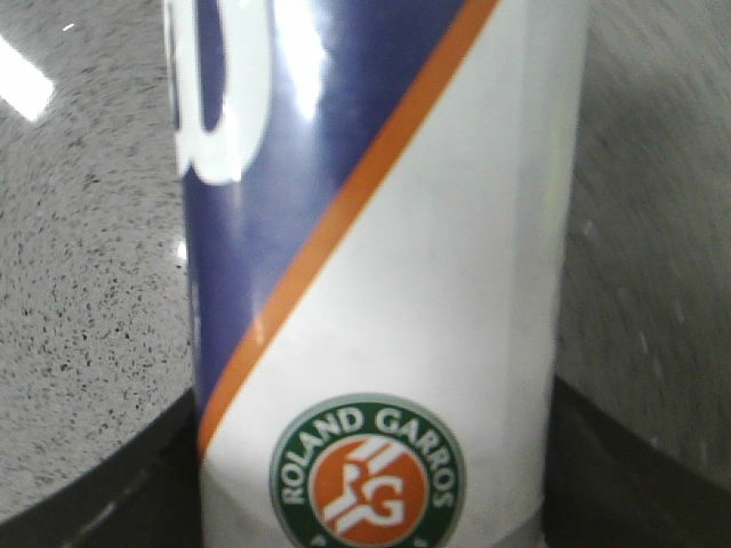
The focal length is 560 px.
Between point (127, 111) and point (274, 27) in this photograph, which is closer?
point (274, 27)

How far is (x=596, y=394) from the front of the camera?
21.0 centimetres

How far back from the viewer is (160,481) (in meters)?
0.08

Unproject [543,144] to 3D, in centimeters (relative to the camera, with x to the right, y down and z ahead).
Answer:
(2.1, -1.4, 6.9)

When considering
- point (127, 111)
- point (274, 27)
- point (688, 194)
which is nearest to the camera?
point (274, 27)

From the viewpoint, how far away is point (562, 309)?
0.699 feet

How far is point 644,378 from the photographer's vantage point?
0.681 feet

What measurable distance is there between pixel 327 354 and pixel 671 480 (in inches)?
1.82

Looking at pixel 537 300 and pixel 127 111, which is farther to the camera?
pixel 127 111

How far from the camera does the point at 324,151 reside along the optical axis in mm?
63

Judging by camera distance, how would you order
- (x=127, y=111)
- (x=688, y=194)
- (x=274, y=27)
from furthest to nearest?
(x=127, y=111)
(x=688, y=194)
(x=274, y=27)

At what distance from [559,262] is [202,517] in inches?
2.22

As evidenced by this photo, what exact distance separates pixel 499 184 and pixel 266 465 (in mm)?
46

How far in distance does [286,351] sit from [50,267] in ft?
0.71

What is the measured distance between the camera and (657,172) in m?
0.21

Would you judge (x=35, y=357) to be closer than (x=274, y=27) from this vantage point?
No

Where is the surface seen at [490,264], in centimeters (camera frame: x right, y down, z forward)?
(1.5, 0.0, 6.9)

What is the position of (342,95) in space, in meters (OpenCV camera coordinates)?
(-0.003, -0.018, 0.061)

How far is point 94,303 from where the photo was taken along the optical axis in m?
0.24

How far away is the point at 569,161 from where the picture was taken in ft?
0.24

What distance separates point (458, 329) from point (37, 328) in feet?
0.76

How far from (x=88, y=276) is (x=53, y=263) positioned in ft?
0.06

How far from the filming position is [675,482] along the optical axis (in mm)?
71
